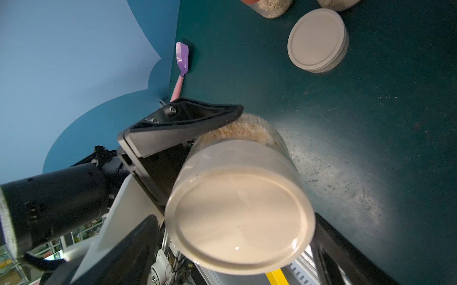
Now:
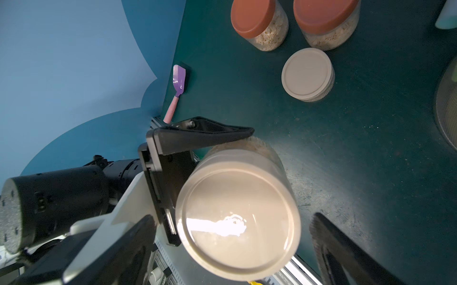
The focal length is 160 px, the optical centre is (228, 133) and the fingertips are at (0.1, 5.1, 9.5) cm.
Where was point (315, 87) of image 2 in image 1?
[325, 54]
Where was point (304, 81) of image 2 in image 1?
[313, 49]
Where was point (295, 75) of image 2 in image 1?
[303, 43]
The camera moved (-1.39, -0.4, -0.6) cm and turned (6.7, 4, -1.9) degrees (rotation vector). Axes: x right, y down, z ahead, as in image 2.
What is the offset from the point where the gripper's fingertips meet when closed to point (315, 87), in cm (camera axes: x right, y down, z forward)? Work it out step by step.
In image 1: (325, 54)
Lens distortion: small
Without the rotation = (325, 54) rotated by (-6.7, -4, 1.9) degrees = (308, 81)
Parallax in x = 308 - 315 = -7 px, too small to triangulate
Depth by eye ≈ 26.7 cm
Right of the camera ≈ 14.5 cm
Down from the camera ≈ -7.2 cm
From the fingertips = (right, down, depth) - fingertips = (14.5, -7.2, 26.7) - (0.1, 5.1, 9.5) = (14.4, -12.3, 17.2) cm
Between the fingers? no
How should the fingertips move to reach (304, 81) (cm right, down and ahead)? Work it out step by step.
In image 1: (313, 49)
Lens distortion: small
Without the rotation = (313, 49) rotated by (-6.7, -4, 1.9) degrees = (298, 76)
Parallax in x = 298 - 304 = -6 px, too small to triangulate
Depth by eye ≈ 27.6 cm
Right of the camera ≈ 13.0 cm
Down from the camera ≈ -8.3 cm
From the fingertips = (right, down, depth) - fingertips = (13.0, -8.3, 27.6) - (0.1, 5.1, 9.5) = (12.9, -13.4, 18.1) cm
Between the fingers? no
